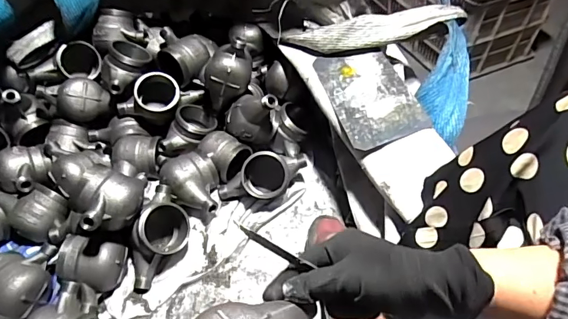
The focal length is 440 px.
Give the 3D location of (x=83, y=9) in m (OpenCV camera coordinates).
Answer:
(-0.364, -0.272, 0.792)

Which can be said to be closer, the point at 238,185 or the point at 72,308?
the point at 72,308

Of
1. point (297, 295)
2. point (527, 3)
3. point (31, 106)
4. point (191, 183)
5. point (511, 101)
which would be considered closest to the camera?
point (297, 295)

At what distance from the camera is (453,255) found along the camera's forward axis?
0.339m

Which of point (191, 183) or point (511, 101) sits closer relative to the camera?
point (191, 183)

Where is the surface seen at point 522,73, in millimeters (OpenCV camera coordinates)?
(673, -243, 1228)

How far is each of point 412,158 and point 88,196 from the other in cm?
46.3

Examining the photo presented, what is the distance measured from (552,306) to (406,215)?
30.1 centimetres

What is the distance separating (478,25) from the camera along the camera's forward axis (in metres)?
1.051

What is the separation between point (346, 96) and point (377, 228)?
0.216m

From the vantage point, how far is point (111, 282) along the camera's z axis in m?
0.646

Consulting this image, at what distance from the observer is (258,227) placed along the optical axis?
741 millimetres

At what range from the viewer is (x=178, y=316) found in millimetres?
654

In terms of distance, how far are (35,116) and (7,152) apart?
0.095 meters

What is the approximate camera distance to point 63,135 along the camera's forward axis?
797 millimetres

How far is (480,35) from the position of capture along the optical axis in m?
1.080

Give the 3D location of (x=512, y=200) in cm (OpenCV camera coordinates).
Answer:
(21.7, 3.9, 41.3)

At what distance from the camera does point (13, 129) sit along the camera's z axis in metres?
0.816

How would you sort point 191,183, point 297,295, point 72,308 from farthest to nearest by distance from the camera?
point 191,183
point 72,308
point 297,295

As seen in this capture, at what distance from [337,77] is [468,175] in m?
0.345

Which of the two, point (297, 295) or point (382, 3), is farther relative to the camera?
point (382, 3)

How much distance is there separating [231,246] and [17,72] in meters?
0.535

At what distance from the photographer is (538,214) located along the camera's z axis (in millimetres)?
389
